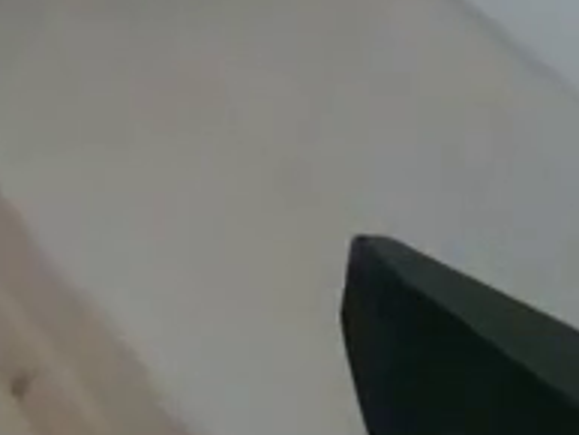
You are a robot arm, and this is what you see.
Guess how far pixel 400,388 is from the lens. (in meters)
0.099 m.

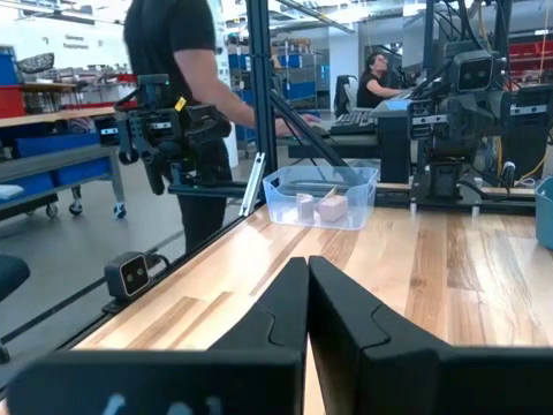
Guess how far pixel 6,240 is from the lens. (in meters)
2.816 m.

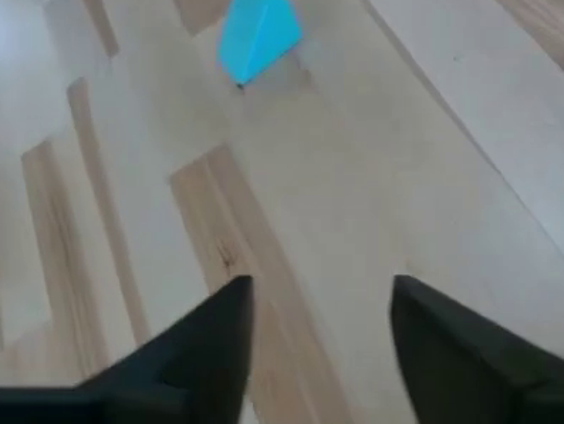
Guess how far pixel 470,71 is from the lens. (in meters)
0.201 m.

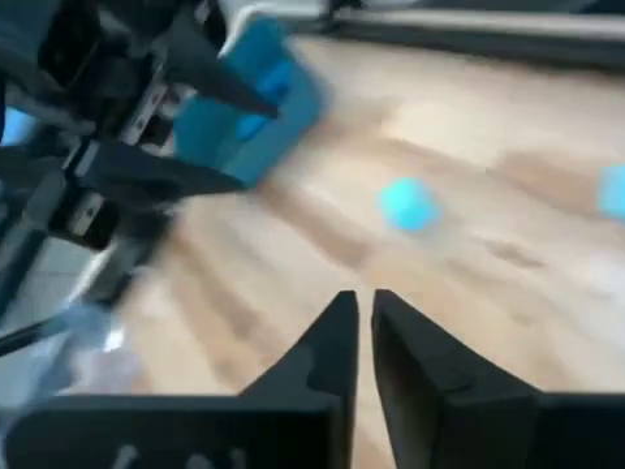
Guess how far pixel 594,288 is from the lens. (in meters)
0.258 m.

